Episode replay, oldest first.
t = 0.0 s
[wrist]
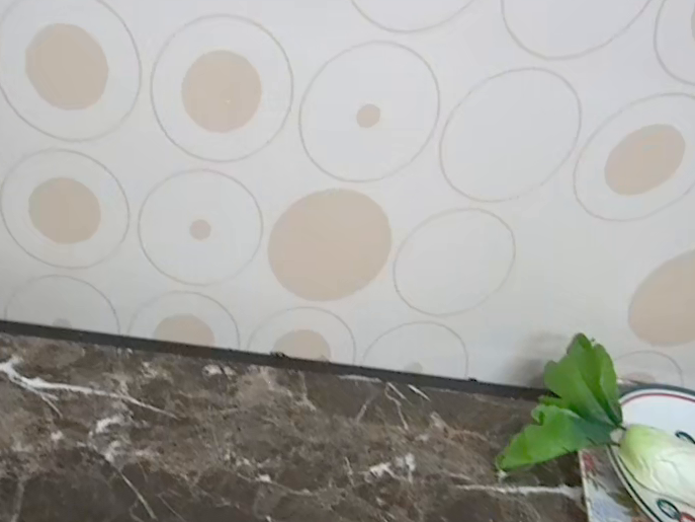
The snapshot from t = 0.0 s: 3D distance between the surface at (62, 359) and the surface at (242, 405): 6.1 inches
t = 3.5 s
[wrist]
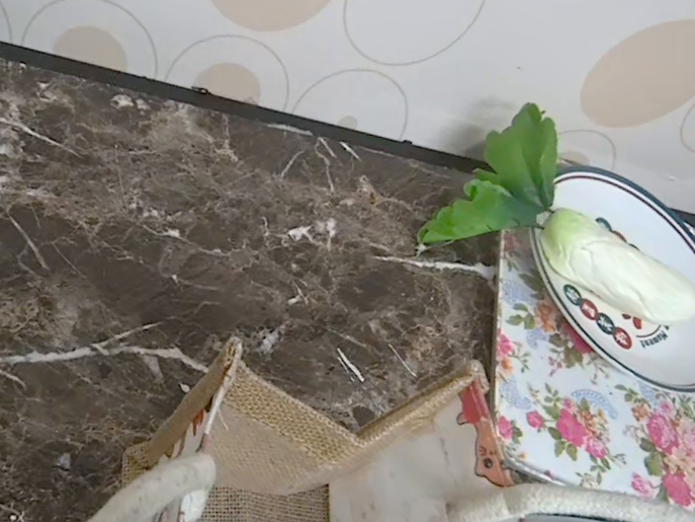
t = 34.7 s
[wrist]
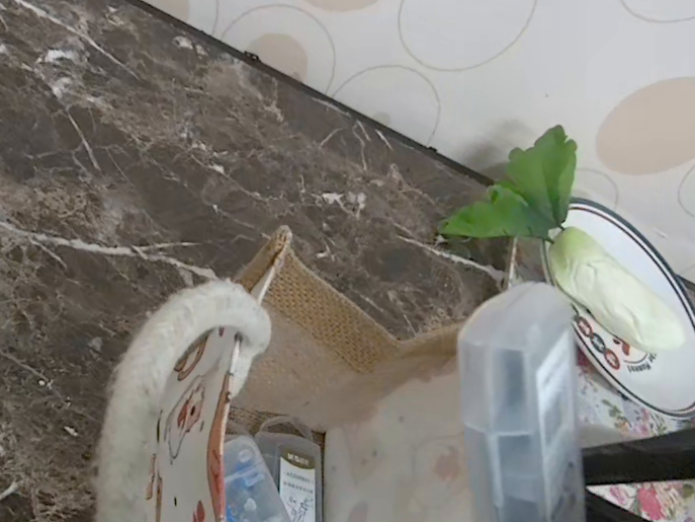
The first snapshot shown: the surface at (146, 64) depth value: 18.9 inches
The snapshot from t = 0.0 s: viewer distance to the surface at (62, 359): 20.9 inches
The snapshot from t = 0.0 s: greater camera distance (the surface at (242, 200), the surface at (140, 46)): The surface at (242, 200)
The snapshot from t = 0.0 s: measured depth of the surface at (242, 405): 21.7 inches
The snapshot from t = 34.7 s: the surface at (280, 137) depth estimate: 20.8 inches
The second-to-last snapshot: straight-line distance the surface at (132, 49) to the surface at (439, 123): 10.8 inches
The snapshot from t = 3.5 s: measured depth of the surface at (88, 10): 19.3 inches
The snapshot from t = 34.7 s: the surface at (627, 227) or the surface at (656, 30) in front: The surface at (656, 30)
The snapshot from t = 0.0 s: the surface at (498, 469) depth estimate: 22.8 inches
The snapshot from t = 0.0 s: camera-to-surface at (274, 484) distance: 19.6 inches
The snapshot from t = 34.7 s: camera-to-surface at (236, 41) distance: 23.0 inches
